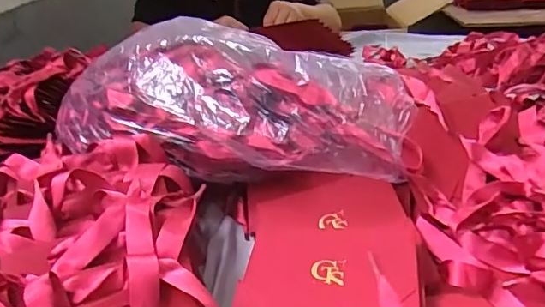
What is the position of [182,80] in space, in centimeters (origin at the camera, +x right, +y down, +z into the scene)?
(-9.3, -7.6, 51.8)

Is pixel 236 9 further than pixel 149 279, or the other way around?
pixel 236 9

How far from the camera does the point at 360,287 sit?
1.280 ft

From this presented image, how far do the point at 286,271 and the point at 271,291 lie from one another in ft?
0.09

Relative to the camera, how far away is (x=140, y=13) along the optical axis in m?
1.22

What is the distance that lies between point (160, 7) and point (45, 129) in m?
0.59

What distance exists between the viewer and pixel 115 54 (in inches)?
22.74

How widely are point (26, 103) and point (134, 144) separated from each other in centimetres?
35.6

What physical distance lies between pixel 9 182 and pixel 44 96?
1.074ft

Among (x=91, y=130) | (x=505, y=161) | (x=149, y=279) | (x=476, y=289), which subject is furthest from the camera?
(x=91, y=130)

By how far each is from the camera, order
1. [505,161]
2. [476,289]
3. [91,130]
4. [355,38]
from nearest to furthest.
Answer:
[476,289], [505,161], [91,130], [355,38]

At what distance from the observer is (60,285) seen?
1.175 ft

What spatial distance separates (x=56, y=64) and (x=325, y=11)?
26.44 inches

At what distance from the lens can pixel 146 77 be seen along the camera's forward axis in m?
0.53

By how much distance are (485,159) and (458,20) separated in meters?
2.35

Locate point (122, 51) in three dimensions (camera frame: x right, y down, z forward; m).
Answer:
(-0.170, -0.115, 0.568)

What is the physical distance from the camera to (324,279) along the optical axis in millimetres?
404

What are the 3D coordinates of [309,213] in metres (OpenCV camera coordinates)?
(0.038, 0.062, 0.512)

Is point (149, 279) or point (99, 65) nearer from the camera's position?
point (149, 279)

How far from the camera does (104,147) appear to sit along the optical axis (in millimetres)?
491

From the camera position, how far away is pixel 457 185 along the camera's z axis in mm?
524

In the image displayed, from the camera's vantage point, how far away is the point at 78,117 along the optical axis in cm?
61.7

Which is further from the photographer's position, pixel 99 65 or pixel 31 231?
pixel 99 65
